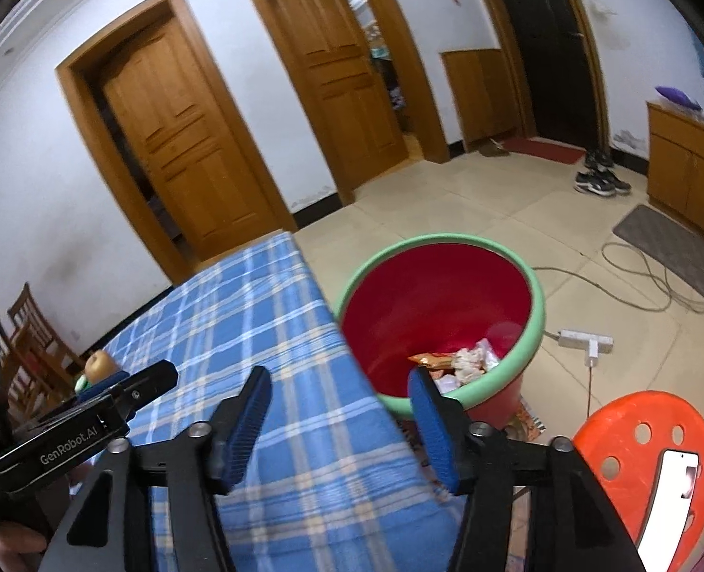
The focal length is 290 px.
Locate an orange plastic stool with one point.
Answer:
[649, 460]

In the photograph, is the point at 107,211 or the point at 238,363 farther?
the point at 107,211

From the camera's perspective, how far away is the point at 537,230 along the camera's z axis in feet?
3.724

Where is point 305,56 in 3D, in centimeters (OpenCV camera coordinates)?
(-31.3, -163.2, 158.6)

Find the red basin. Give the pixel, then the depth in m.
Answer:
(438, 304), 0.438 m

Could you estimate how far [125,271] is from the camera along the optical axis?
159.6 centimetres

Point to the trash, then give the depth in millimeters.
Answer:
(459, 363), 423 millimeters

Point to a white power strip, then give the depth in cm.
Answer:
(587, 340), 62.7 cm

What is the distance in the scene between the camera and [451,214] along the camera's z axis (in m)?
1.479

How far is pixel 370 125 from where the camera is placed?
2141mm

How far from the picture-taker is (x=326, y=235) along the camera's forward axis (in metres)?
1.765

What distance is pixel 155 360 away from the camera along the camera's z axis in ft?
1.231

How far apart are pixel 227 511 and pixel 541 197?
175.9 cm

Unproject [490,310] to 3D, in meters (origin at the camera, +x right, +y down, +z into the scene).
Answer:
(0.206, 0.036, 0.402)

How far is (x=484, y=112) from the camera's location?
6.442ft

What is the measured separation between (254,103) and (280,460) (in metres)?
1.847

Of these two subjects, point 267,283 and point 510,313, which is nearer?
point 510,313

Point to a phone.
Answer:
(668, 508)

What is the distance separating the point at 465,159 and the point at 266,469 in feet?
7.854

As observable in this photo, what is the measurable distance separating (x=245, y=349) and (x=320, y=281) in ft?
3.587

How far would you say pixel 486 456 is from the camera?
0.204ft

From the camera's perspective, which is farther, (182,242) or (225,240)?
(182,242)
